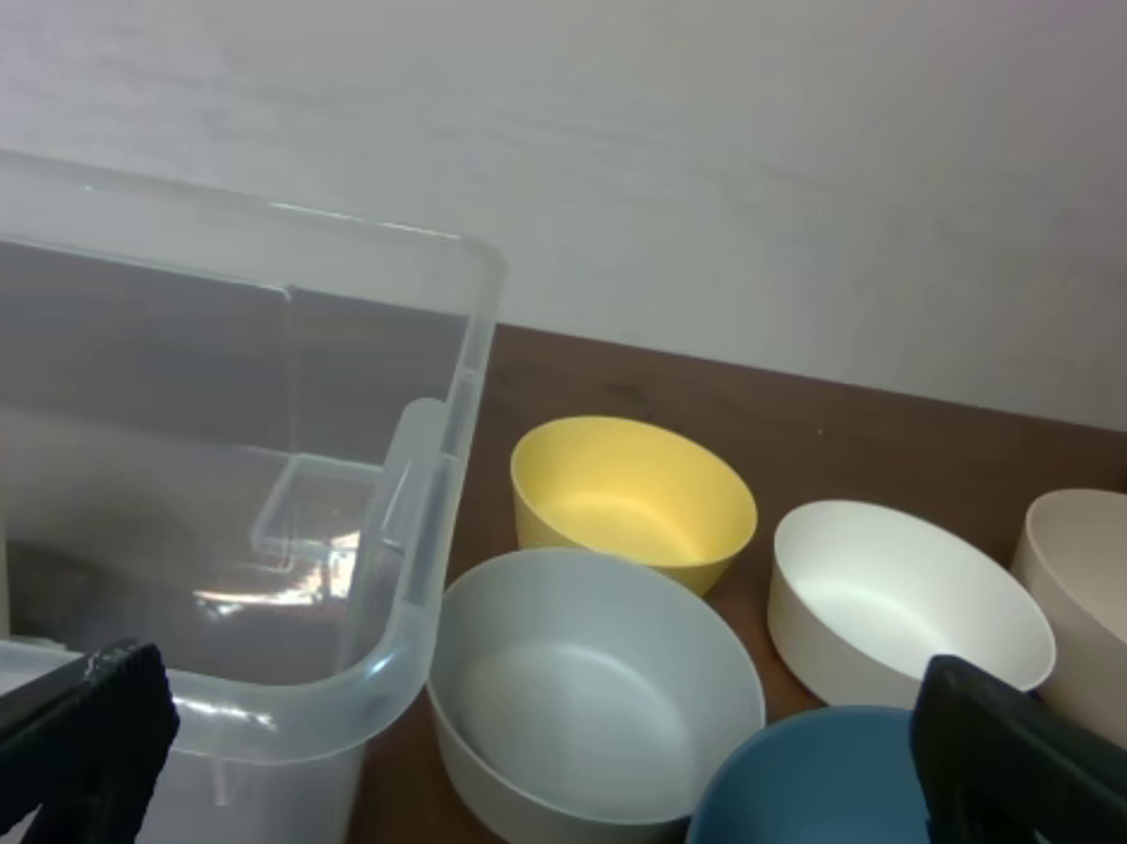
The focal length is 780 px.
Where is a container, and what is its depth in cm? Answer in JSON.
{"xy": [890, 595], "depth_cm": 38.3}
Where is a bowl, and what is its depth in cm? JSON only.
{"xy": [598, 706], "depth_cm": 30.3}
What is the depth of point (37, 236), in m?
0.343
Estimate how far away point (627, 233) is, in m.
0.560
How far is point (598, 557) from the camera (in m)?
0.312
